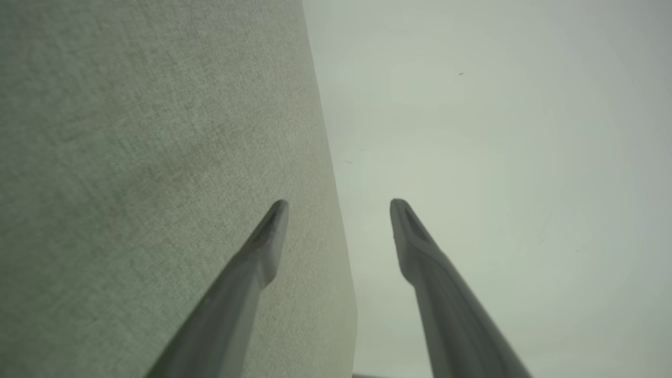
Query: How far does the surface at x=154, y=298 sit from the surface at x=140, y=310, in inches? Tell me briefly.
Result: Just about 0.3 inches.
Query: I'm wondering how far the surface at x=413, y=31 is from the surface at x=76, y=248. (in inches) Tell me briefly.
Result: 21.7 inches
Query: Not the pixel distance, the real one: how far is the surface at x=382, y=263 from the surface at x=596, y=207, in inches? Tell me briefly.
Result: Roughly 22.0 inches.
